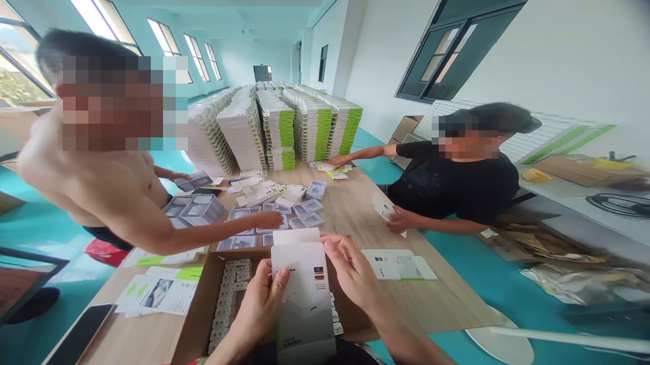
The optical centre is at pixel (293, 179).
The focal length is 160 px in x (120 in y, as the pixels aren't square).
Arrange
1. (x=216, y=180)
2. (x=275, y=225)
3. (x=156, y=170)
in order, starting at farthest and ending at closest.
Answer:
(x=216, y=180) > (x=156, y=170) > (x=275, y=225)

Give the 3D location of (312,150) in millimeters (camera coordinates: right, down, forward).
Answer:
(140, -279, 1134)

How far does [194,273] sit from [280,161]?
2.692ft

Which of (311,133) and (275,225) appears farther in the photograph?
(311,133)

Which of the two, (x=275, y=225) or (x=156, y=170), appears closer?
(x=275, y=225)

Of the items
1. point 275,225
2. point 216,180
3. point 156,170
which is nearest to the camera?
point 275,225

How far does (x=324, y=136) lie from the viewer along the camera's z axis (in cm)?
102.9

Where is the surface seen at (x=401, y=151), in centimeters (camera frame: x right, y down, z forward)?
(70.5, -24.4, 101.8)

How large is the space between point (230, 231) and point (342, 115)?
97.6cm

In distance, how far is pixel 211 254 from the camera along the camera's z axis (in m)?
0.456

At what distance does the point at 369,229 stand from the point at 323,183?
36.2cm

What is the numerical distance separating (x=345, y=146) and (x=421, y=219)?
0.721 metres

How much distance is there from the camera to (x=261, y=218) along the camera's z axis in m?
0.519

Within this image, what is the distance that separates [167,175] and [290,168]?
67.4 centimetres

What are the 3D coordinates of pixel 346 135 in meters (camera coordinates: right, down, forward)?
(0.354, -0.388, 1.037)

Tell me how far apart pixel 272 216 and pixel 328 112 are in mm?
840

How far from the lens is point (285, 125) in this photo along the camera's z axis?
3.127 feet

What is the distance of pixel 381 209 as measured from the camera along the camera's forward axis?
2.068ft

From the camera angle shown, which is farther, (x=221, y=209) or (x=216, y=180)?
(x=216, y=180)

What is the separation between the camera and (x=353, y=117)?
37.63 inches

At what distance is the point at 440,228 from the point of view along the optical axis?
626mm

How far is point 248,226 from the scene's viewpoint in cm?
51.6

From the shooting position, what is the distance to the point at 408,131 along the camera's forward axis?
2.018 metres
